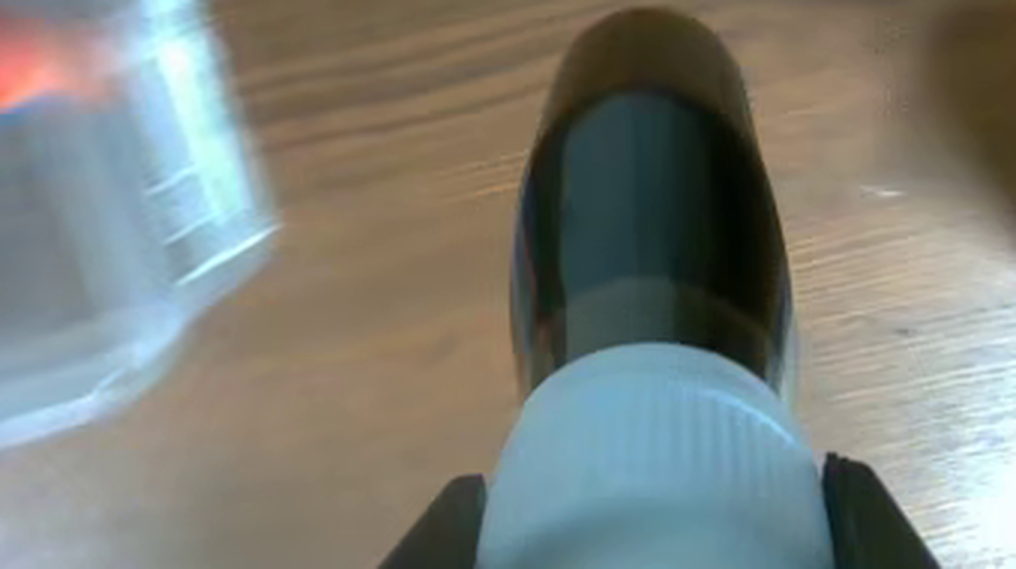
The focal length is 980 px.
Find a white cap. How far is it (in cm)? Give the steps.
Pixel: (657, 546)
Edge pixels: (484, 528), (825, 528)
Span in the image = 825 - 484 = 341 px
Actual span: about 2.9 cm
Distance from the camera = focal length * actual span / span in the image = 980 * 2.9 / 341 = 8.3 cm
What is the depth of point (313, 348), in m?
0.329
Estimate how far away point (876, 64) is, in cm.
30.3
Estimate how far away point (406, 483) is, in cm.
33.4
